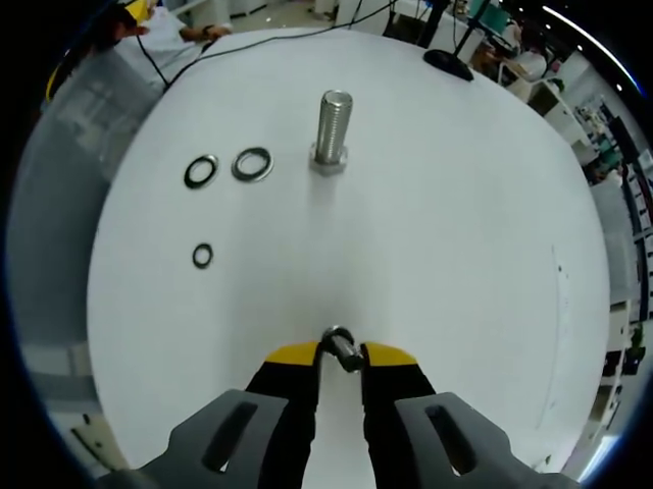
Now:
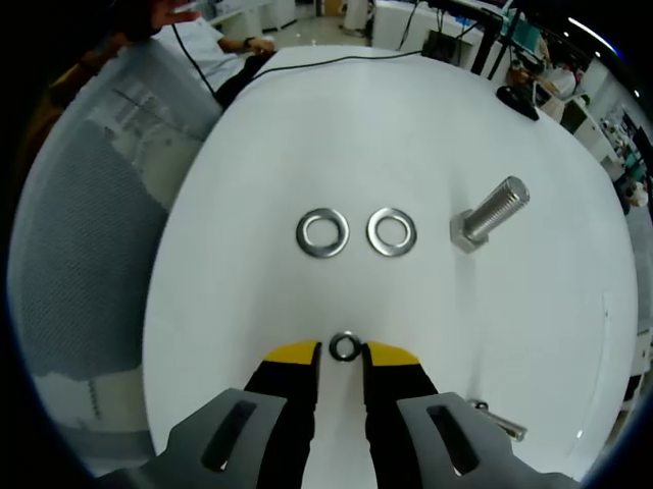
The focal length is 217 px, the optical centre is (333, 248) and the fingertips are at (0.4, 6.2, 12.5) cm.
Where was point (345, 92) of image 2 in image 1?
[270, 69]
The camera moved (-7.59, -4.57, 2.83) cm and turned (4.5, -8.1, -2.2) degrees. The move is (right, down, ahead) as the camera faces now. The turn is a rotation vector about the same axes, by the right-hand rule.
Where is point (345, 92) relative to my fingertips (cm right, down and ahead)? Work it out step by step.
Match in image 1: (270, 69)
Lens distortion: too large to triangulate
Estimated depth ≈ 20.5 cm
Right of the camera ≈ 1.3 cm
Down from the camera ≈ -18.3 cm
From the fingertips = (right, down, depth) - fingertips = (1.3, -18.3, 20.5) - (0.4, 6.2, 12.5) = (0.9, -24.5, 8.0) cm
If I closed now, would that point be between the fingertips? no
